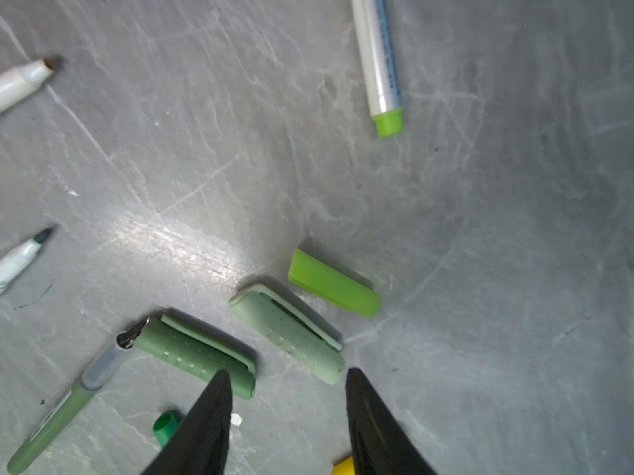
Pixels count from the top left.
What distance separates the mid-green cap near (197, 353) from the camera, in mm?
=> about 117 mm
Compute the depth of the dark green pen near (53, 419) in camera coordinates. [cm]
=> about 12.1 cm
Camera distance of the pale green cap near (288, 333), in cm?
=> about 11.9 cm
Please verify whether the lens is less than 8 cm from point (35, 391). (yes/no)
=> no
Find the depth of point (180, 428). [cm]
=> about 6.6 cm
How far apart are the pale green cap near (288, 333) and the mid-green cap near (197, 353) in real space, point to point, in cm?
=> about 4.3 cm
